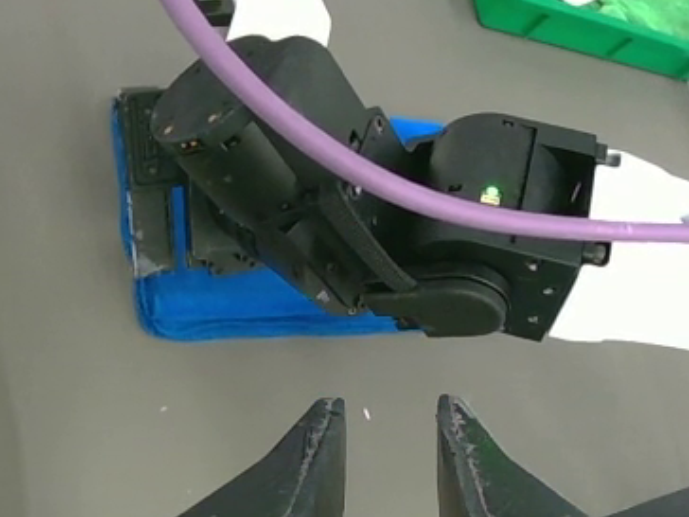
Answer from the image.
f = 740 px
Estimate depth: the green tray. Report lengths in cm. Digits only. 70.8
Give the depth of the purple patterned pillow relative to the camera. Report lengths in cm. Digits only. purple patterned pillow not found
